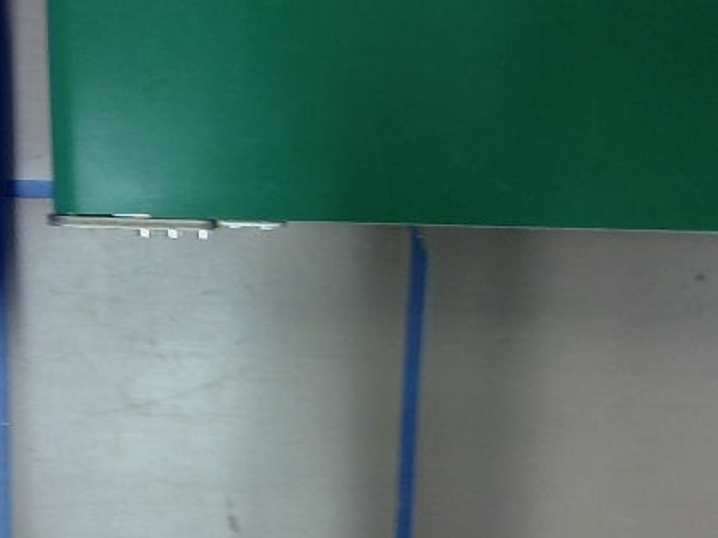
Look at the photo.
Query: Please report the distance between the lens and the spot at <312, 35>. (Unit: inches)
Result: 14.7 in.
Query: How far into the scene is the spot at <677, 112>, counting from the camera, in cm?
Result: 39.2 cm.
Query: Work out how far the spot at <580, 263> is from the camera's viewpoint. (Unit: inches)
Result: 18.5 in.
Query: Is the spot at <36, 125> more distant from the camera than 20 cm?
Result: Yes.
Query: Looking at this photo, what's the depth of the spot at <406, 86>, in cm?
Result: 38.1 cm.
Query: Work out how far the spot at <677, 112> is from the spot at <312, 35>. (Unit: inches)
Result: 7.0 in.
